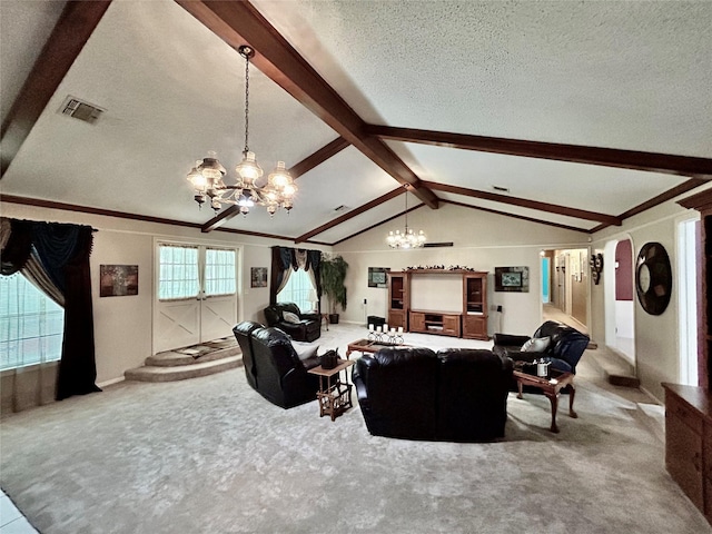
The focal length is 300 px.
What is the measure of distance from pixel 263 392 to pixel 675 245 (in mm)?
5499

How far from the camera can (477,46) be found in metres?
1.78

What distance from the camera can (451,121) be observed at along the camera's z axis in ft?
9.95

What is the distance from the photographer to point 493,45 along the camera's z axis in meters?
1.74

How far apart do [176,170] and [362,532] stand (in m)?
4.57

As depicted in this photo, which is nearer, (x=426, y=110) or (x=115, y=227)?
(x=426, y=110)

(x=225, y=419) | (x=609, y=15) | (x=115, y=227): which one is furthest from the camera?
(x=115, y=227)

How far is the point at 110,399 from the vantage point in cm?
417

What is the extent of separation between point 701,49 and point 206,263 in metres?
7.14

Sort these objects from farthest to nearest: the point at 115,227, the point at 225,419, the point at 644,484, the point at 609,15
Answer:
the point at 115,227, the point at 225,419, the point at 644,484, the point at 609,15

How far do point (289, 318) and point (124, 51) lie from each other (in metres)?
5.92

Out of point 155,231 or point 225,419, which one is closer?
point 225,419

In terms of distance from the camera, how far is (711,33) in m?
1.37

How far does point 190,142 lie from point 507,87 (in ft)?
11.3

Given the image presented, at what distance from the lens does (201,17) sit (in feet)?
6.46

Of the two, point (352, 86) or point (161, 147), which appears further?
point (161, 147)

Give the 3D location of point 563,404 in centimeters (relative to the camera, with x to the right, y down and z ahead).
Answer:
(273, 181, 391)

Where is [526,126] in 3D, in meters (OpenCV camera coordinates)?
(1.57, -1.30, 2.74)

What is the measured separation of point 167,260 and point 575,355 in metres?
6.99

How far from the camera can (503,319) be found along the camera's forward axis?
769 cm

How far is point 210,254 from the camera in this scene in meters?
6.62

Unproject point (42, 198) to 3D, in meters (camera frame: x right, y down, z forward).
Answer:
(-4.32, -0.94, 4.09)

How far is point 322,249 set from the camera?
9867 mm
